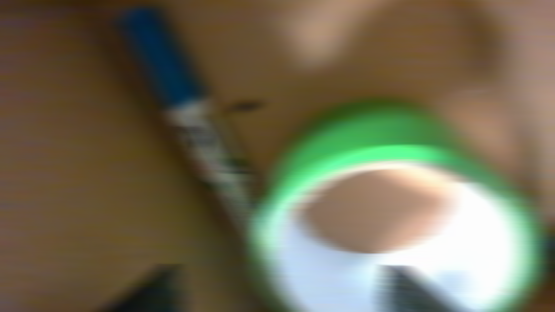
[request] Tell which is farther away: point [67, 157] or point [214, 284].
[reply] point [214, 284]
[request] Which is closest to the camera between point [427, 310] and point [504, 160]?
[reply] point [427, 310]
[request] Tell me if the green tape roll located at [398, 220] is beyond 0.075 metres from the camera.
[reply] yes
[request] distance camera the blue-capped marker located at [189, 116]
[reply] 0.143 metres
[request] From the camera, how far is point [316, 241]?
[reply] 0.172 metres
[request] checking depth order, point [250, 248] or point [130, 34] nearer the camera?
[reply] point [130, 34]
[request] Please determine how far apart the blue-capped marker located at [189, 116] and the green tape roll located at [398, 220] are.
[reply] 0.109 metres
